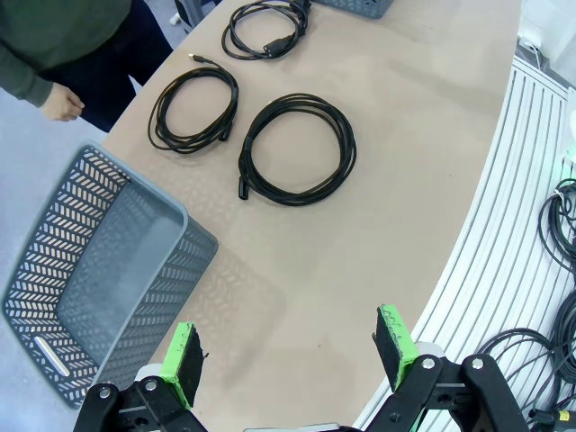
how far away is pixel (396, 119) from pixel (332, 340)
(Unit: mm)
334 millimetres

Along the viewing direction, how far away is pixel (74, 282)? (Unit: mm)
452 millimetres

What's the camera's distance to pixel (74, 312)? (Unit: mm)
440 millimetres

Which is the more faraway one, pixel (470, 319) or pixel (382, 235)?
pixel (470, 319)

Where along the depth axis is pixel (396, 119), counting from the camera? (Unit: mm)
457 millimetres

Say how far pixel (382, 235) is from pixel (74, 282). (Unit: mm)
493 millimetres

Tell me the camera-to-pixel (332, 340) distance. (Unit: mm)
401 millimetres

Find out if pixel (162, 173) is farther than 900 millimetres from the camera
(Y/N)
N

